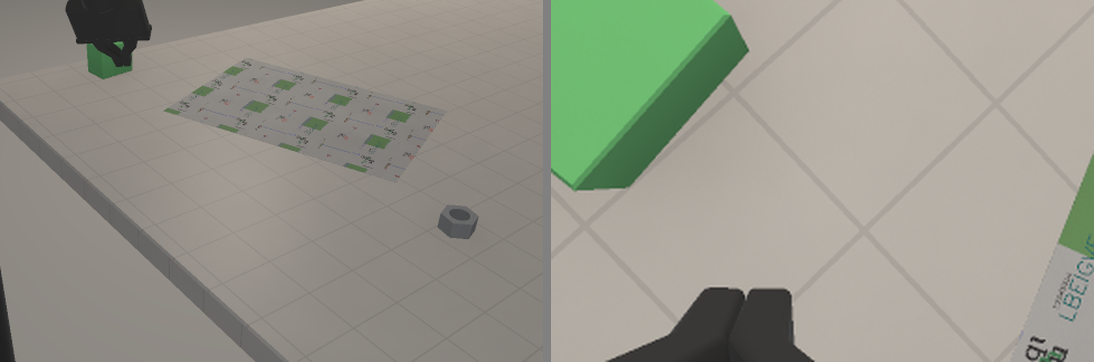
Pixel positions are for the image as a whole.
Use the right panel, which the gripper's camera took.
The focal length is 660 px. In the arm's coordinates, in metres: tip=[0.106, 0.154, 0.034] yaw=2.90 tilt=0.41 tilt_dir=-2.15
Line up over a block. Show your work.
Block: at (606, 64)
Going straight down, the gripper lands at: (762, 289)
Gap right in the picture: about -0.030 m
Gap up in the picture: about 0.053 m
Picture right, in the arm's axes = (cos(yaw), sin(yaw)) = (cos(2.90), sin(2.90)) = (-0.971, 0.239)
Picture up, in the arm's axes = (-sin(yaw), cos(yaw)) = (-0.239, -0.971)
Move = gap right * picture right + gap up * picture up = -0.030 * (-0.971, 0.239) + 0.053 * (-0.239, -0.971) = (0.016, -0.059) m
Goal = tip + move = (0.106, 0.154) + (0.016, -0.059) = (0.122, 0.095) m
Distance to move = sqrt(0.016^2 + (-0.059)^2) = 0.061 m
Already lined up (within 0.02 m)? 0.061 >= 0.02, so no
